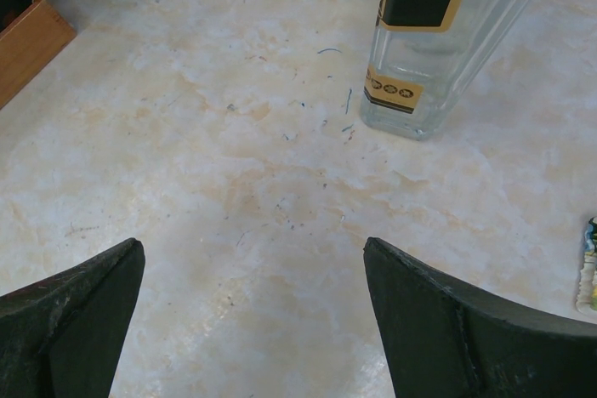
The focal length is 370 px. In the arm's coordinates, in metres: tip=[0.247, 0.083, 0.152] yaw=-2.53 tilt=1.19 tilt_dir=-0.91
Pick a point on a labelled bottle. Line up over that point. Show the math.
Labelled bottle: pixel (442, 27)
Going straight down, the gripper lands at: (280, 281)
Gap right in the image ≈ 0.094 m
Gap up in the image ≈ 0.113 m
Image right, in the arm's axes = (cos(yaw), sin(yaw)) = (cos(-2.53), sin(-2.53)) = (-0.819, -0.574)
Image up, in the arm's axes = (-sin(yaw), cos(yaw)) = (0.574, -0.819)
Move = gap right × image right + gap up × image up = 0.094 × (-0.819, -0.574) + 0.113 × (0.574, -0.819) = (-0.012, -0.147) m
Target = tip + move = (0.247, 0.083) + (-0.012, -0.147) = (0.235, -0.064) m
Length of the move = √((-0.012)² + (-0.147)²) = 0.147 m
Lined up to begin with (within 0.02 m)? 0.147 ≥ 0.02, so no
